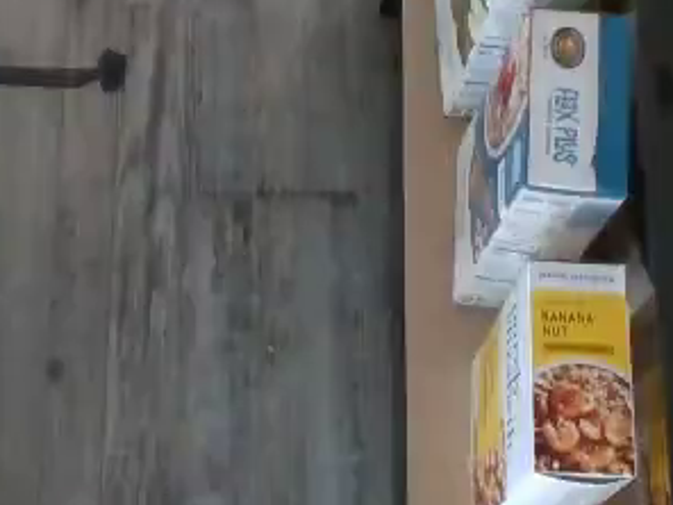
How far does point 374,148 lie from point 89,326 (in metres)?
0.268

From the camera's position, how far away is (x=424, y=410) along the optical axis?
3.174 feet

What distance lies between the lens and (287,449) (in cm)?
102.7

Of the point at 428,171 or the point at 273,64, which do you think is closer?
the point at 428,171

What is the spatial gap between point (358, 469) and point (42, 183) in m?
0.341

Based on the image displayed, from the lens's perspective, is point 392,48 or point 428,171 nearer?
point 428,171

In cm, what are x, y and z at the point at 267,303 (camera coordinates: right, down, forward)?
(-5.4, 3.9, 106.6)

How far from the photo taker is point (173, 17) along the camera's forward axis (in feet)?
3.765

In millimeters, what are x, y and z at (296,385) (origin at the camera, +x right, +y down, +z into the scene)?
(-30, 101, 1044)

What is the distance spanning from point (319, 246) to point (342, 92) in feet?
0.442

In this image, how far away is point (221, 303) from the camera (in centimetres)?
106.4

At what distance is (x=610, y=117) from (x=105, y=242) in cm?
42.0

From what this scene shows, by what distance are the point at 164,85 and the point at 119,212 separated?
4.56 inches

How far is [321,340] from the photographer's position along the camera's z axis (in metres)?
1.058

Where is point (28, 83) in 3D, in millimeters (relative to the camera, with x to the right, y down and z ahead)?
(-252, -138, 1120)

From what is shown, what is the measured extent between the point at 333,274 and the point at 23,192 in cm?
25.6

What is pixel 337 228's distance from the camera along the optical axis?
3.575 feet

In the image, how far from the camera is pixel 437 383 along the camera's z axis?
0.975 m

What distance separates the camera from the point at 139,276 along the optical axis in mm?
1068

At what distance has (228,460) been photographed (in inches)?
40.19
